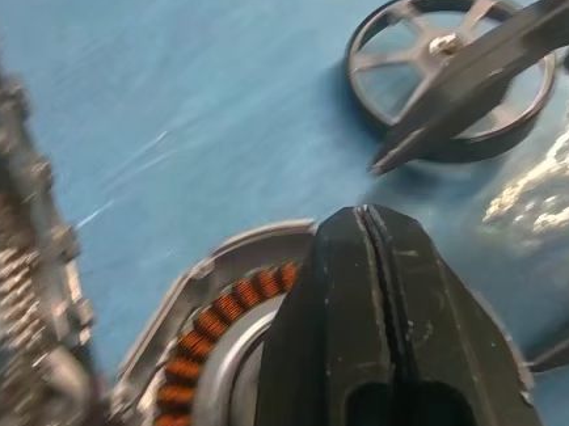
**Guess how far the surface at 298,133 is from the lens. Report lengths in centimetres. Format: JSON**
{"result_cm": 19.5}

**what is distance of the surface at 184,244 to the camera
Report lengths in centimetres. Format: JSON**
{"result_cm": 16.7}

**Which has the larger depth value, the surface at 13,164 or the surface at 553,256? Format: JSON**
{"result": "surface at 553,256"}

